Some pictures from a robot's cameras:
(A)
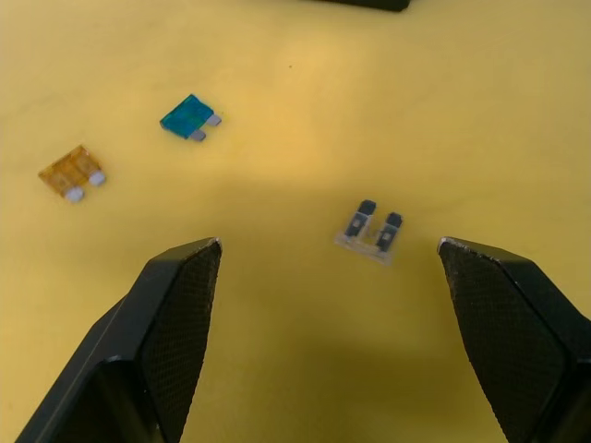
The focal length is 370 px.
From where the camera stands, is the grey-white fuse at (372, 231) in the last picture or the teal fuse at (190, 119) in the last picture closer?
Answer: The grey-white fuse.
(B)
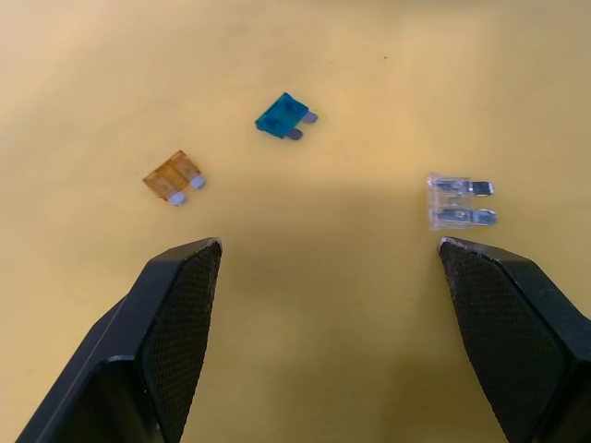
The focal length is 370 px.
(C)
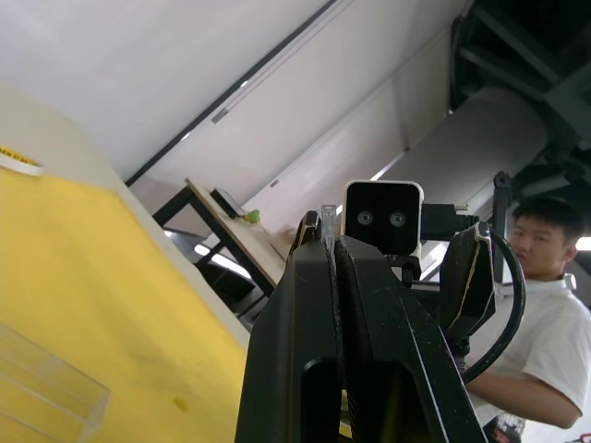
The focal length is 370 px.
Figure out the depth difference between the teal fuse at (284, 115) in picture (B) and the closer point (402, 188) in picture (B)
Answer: 26 millimeters.
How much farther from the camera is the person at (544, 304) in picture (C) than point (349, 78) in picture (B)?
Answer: 826 millimeters.
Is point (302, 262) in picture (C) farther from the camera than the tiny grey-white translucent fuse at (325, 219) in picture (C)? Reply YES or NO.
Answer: NO.
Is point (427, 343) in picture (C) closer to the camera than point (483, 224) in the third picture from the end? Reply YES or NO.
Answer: YES.
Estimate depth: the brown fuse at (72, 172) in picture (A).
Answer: 136 millimeters.
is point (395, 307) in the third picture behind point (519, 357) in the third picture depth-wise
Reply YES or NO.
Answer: NO.
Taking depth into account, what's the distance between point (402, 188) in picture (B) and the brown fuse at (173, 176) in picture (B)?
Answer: 84 millimeters.
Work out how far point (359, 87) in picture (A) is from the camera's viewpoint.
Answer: 149 millimeters.
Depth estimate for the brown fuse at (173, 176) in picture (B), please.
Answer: 137 millimeters.
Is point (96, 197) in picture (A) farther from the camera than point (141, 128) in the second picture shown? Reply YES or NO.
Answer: NO.
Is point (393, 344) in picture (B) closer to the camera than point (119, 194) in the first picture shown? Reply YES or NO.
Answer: YES.
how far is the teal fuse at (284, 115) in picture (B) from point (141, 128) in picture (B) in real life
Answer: 68 millimeters.
